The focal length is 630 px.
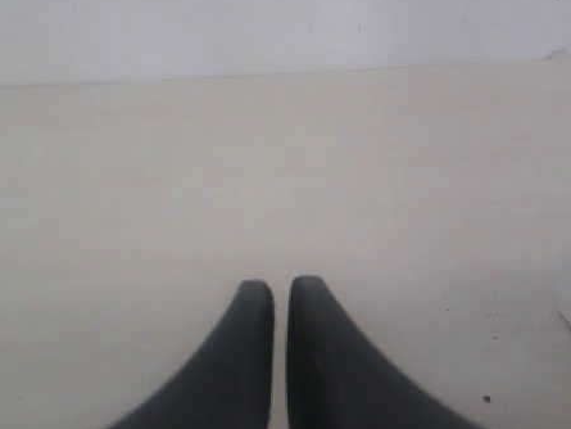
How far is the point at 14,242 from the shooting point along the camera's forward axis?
447mm

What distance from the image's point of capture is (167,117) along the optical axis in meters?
0.586

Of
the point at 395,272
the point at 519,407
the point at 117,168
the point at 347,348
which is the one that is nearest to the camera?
the point at 347,348

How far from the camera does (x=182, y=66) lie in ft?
2.040

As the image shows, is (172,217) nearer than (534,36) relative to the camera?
Yes

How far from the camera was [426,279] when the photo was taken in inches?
15.46

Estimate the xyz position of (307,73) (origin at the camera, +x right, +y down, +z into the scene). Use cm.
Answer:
(2.2, -14.5, 64.2)

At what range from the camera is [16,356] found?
36.0 centimetres

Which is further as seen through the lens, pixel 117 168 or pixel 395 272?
pixel 117 168

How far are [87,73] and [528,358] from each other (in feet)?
1.568

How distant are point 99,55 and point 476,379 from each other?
459 millimetres

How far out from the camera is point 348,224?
1.445 ft

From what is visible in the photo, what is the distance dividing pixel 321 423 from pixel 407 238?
364 millimetres

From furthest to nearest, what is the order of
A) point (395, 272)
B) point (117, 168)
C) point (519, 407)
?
point (117, 168) → point (395, 272) → point (519, 407)

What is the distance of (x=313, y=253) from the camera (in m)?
0.417

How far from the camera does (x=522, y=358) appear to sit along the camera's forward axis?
33.9cm

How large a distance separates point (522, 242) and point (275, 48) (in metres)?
0.318

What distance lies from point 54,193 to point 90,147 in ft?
0.232

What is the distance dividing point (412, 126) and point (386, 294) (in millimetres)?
215

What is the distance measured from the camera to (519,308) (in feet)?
1.211

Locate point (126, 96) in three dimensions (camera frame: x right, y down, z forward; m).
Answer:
(-0.159, -0.118, 0.627)

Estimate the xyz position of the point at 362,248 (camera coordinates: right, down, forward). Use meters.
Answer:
(0.051, 0.022, 0.419)

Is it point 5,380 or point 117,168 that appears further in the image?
point 117,168
